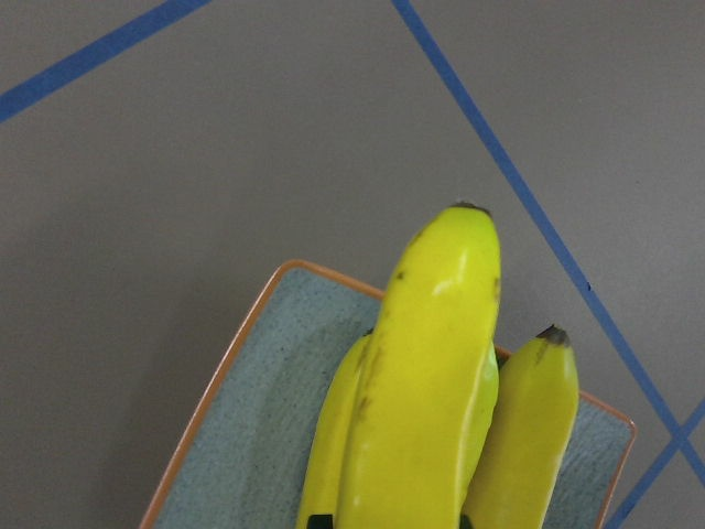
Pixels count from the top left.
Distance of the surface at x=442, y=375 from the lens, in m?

0.140 m.

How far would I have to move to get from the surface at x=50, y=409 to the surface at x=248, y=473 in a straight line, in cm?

9.8 cm.

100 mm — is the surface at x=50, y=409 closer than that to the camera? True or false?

False.

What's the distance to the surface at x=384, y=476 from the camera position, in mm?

137 mm.

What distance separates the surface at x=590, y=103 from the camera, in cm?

34.0 cm.

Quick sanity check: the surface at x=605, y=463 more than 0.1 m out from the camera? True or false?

True.

